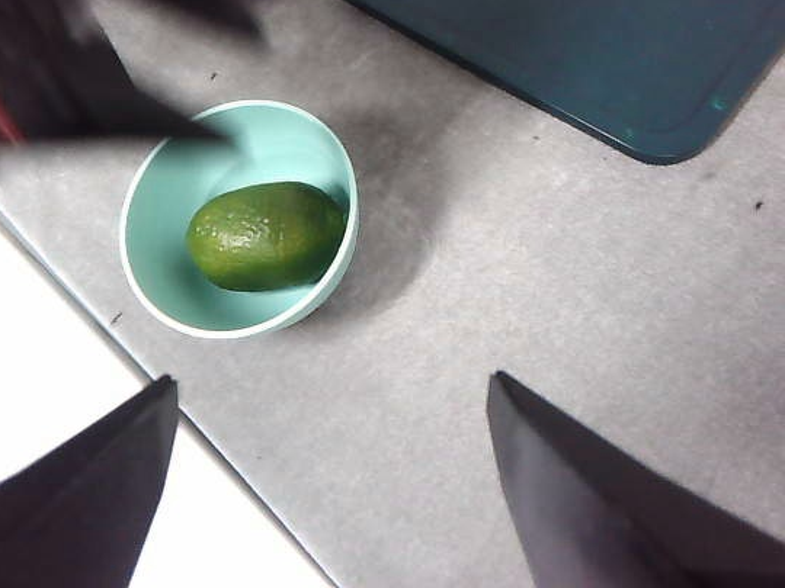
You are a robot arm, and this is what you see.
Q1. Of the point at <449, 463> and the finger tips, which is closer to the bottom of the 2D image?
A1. the point at <449, 463>

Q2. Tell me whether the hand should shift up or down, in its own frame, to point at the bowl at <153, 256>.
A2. down

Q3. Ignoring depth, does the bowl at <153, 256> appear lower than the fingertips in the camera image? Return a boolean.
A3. false

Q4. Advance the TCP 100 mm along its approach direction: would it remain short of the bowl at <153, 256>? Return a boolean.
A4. true

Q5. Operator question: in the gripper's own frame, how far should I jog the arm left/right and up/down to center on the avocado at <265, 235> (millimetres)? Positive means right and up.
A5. -31, -38

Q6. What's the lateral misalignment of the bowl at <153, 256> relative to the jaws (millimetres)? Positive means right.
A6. -90

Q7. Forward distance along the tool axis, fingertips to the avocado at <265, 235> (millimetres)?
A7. 181

